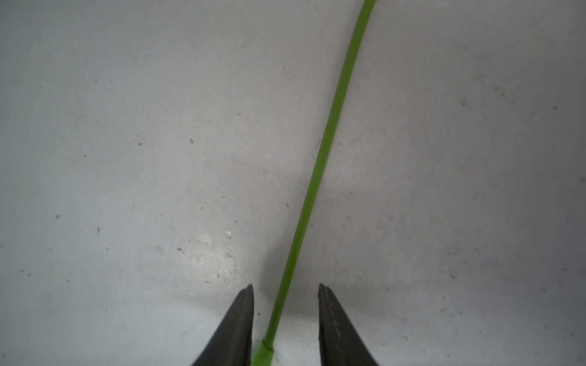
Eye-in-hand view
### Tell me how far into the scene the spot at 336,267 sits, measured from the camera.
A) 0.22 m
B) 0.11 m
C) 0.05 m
B

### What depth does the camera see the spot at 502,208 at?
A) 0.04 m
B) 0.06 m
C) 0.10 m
C

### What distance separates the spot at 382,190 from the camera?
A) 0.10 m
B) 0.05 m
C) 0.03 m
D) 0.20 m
A

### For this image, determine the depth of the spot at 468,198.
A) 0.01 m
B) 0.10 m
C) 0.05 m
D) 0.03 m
B

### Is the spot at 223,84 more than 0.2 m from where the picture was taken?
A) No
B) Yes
A

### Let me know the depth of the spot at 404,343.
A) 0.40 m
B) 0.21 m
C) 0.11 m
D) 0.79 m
C

